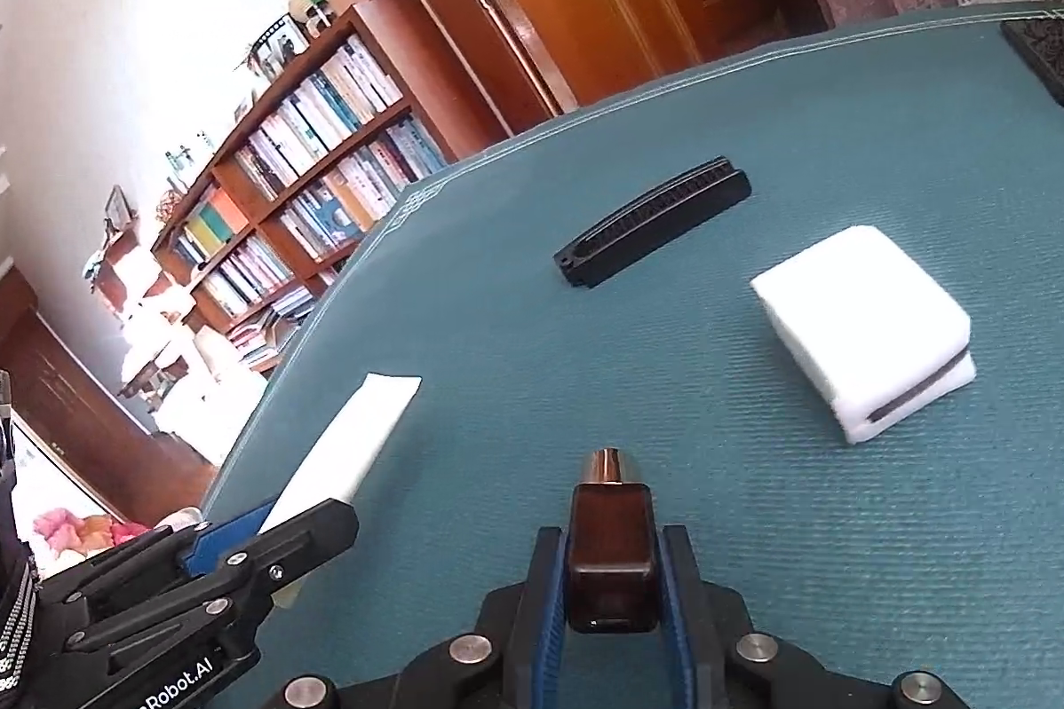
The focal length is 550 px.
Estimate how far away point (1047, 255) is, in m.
0.14
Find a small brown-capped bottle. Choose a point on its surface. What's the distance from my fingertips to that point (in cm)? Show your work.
Where the fingertips would meet: at (610, 555), depth ≈ 12.9 cm
Small brown-capped bottle: at (612, 547), depth ≈ 10.9 cm
Forward = object depth - fingertip depth = 10.9 - 12.9 = -2.0 cm
Right of the fingertips ≈ 0.0 cm
Down from the fingertips ≈ -0.7 cm
Distance = sqrt(forward^2 + right^2 + down^2) = sqrt((-2.0)^2 + 0.0^2 + (-0.7)^2) = 2.1 cm
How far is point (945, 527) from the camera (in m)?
0.12
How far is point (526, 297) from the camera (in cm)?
29.0
